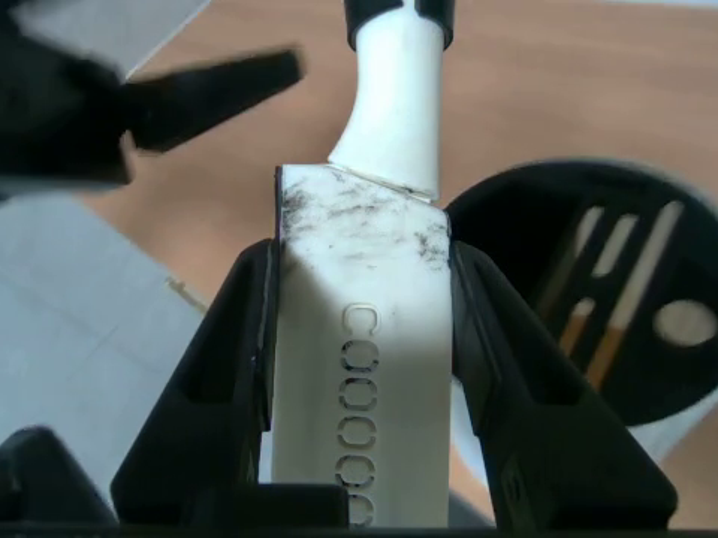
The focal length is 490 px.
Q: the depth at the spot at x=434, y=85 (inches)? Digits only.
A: 5.6
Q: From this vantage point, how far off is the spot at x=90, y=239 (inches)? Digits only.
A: 40.1
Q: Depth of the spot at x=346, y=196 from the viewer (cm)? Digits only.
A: 13.5
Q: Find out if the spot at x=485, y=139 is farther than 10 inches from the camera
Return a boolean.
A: True
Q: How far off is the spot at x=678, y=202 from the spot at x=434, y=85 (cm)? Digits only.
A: 16.7
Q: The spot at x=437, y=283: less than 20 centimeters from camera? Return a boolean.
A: True
